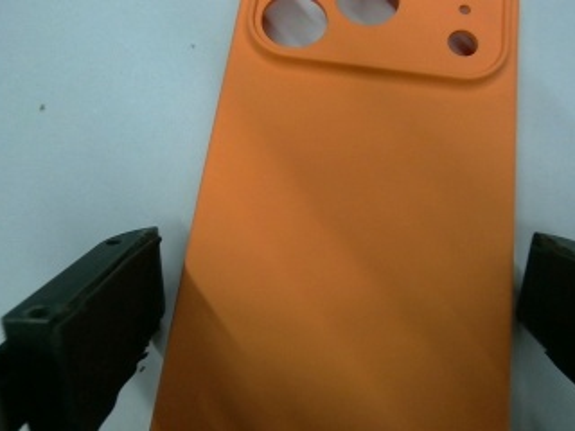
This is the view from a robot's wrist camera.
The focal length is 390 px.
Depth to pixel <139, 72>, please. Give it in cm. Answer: Depth: 11.5 centimeters.
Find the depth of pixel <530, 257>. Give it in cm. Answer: Roughly 8.1 centimeters from the viewpoint.
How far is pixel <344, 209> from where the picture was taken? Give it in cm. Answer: That's 9.0 centimeters.
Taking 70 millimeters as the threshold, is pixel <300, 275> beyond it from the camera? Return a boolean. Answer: true
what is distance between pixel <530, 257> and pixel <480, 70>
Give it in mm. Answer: Close to 46 millimeters.
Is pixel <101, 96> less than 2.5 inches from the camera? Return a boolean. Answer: false
